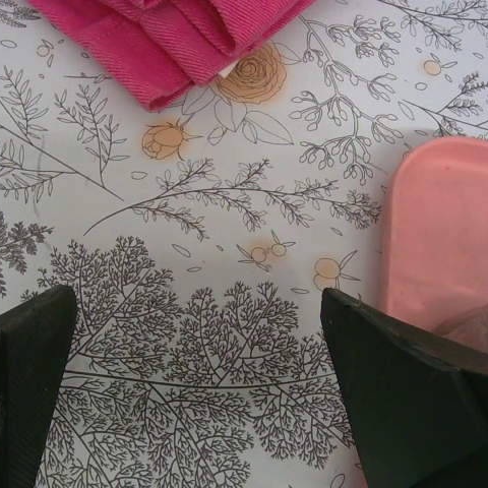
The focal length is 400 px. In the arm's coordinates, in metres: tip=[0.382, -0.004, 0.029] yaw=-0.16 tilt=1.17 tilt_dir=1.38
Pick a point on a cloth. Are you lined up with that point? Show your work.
Cloth: pixel (162, 48)
Where the gripper would land if it went straight down: (193, 301)
Gap right in the image: about -0.016 m
Gap up in the image: about 0.106 m
Image right, in the arm's axes = (cos(yaw), sin(yaw)) = (cos(-0.16), sin(-0.16)) = (0.987, -0.159)
Image up, in the arm's axes = (-sin(yaw), cos(yaw)) = (0.159, 0.987)
Move = gap right * image right + gap up * image up = -0.016 * (0.987, -0.159) + 0.106 * (0.159, 0.987) = (0.001, 0.107) m
New position = tip + move = (0.382, -0.004) + (0.001, 0.107) = (0.383, 0.103) m
Distance to move = sqrt(0.001^2 + 0.107^2) = 0.107 m
Lined up (within 0.02 m)? 0.107 >= 0.02, so no
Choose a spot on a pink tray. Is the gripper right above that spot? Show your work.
Pink tray: pixel (453, 214)
Where the gripper would land if it went straight down: (193, 301)
Gap right in the image: about 0.118 m
Gap up in the image: about 0.041 m
Image right, in the arm's axes = (cos(yaw), sin(yaw)) = (cos(-0.16), sin(-0.16)) = (0.987, -0.159)
Image up, in the arm's axes = (-sin(yaw), cos(yaw)) = (0.159, 0.987)
Move = gap right * image right + gap up * image up = 0.118 * (0.987, -0.159) + 0.041 * (0.159, 0.987) = (0.123, 0.022) m
New position = tip + move = (0.382, -0.004) + (0.123, 0.022) = (0.505, 0.018) m
Distance to move = sqrt(0.123^2 + 0.022^2) = 0.125 m
Lined up (within 0.02 m)? 0.125 >= 0.02, so no
